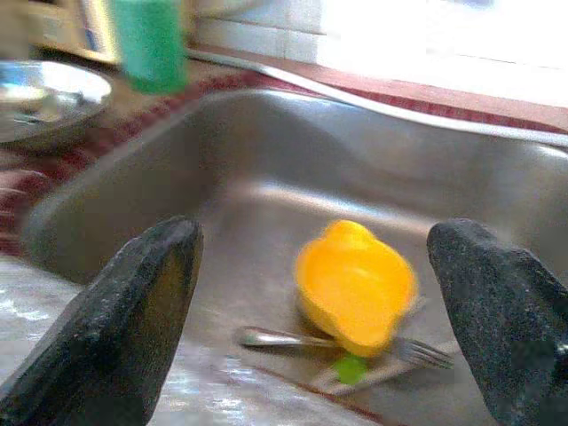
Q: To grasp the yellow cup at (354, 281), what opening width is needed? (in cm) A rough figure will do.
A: 11 cm.
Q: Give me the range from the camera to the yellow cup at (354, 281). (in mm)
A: 337 mm.
